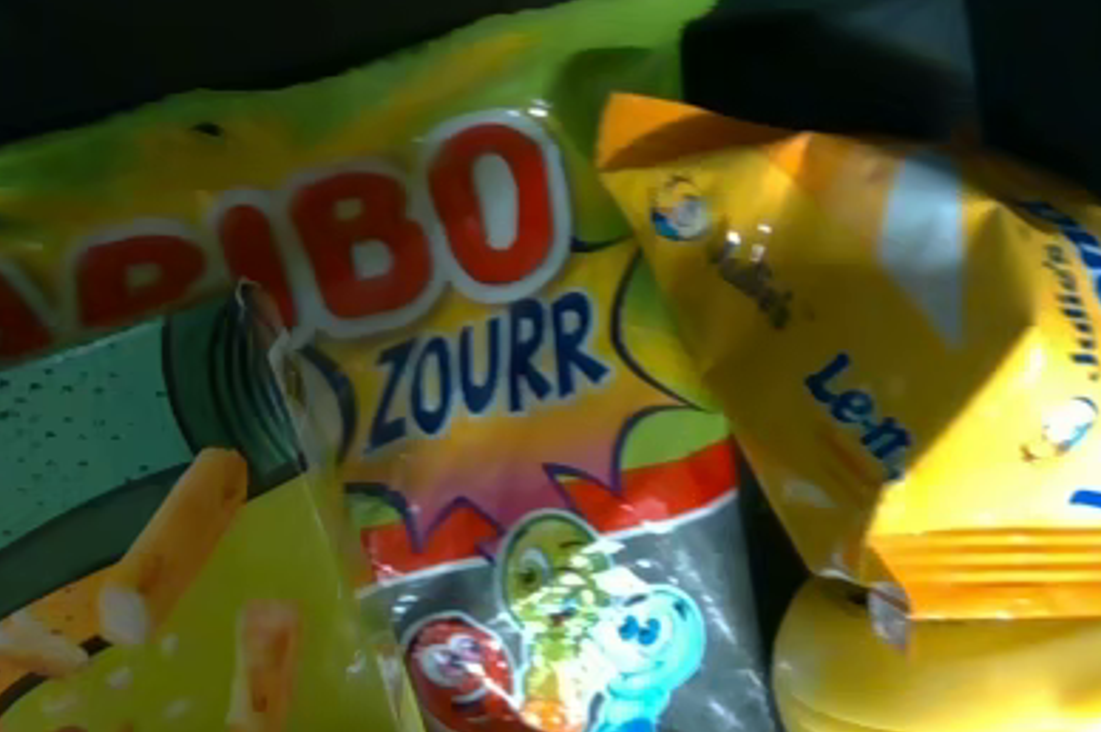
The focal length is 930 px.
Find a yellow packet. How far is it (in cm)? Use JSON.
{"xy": [946, 330], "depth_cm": 9.4}
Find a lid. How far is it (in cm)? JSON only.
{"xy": [1037, 719], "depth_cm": 10.1}
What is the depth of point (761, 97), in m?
0.136
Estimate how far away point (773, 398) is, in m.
0.110
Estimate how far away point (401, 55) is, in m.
0.104
